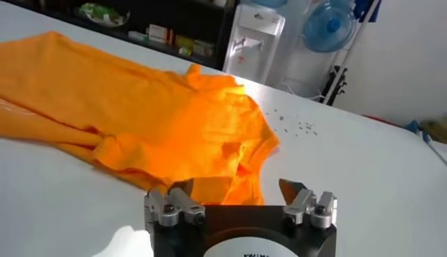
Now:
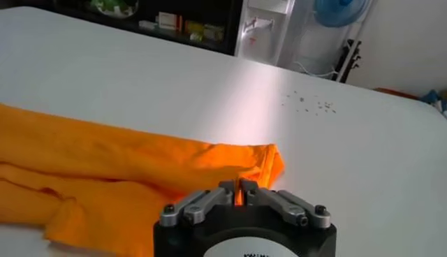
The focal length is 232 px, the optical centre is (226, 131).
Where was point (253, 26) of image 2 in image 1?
[242, 45]
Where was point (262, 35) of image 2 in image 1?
[251, 54]
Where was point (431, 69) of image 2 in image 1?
[412, 100]
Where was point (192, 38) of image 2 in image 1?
[181, 52]
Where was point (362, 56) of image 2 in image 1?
[347, 82]
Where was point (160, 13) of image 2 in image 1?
[151, 25]
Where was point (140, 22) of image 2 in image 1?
[130, 32]
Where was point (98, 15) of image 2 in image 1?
[86, 21]
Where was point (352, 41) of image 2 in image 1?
[338, 67]
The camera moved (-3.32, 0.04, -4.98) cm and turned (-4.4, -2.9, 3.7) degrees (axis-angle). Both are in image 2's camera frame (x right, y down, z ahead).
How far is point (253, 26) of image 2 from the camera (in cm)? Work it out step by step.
In image 1: (242, 45)
Lens distortion: small
With the camera's turn undone = (242, 45) rotated by (4.4, 2.9, -3.7) degrees = (248, 22)
Parallax in x = 248 - 253 = -5 px, too small to triangulate
Depth ~ 144.0 cm
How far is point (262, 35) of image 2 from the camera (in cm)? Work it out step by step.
In image 1: (251, 54)
Lens distortion: small
With the camera's turn undone = (251, 54) rotated by (4.4, 2.9, -3.7) degrees = (258, 31)
Parallax in x = 258 - 262 = -4 px, too small to triangulate
Depth ~ 146.8 cm
